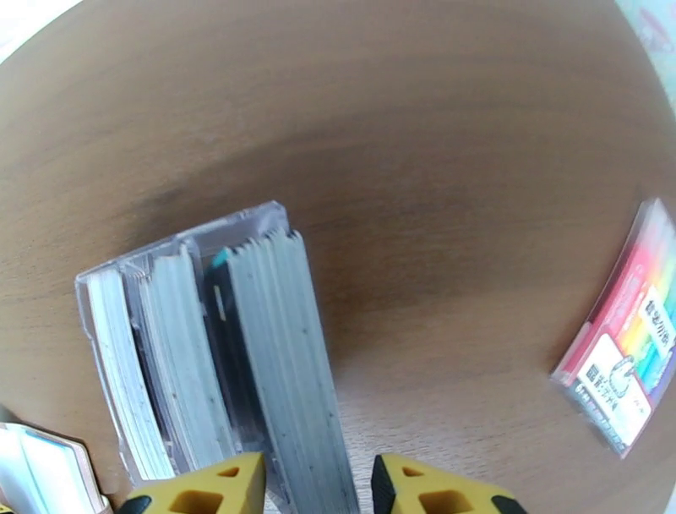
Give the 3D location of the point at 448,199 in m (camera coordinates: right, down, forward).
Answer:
(0.056, -0.040, 0.164)

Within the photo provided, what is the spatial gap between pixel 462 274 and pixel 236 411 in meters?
0.119

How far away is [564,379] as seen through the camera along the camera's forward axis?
152 millimetres

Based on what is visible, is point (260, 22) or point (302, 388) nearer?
point (302, 388)

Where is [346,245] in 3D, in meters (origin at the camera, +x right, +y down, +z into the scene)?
(0.006, -0.016, 0.166)

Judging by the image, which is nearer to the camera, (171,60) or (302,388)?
(302,388)

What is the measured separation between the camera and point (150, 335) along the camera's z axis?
4.09 inches

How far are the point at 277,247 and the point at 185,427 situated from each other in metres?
0.067

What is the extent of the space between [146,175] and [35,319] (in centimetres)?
13.0

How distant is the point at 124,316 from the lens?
0.381 ft

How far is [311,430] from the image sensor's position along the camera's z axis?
8.7 centimetres

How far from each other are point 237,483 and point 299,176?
0.137 metres

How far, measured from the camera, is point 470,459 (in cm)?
16.8

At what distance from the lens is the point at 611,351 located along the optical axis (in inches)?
5.75

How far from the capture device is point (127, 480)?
0.568 feet

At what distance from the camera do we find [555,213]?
0.531 ft

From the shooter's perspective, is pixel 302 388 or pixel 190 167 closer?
pixel 302 388
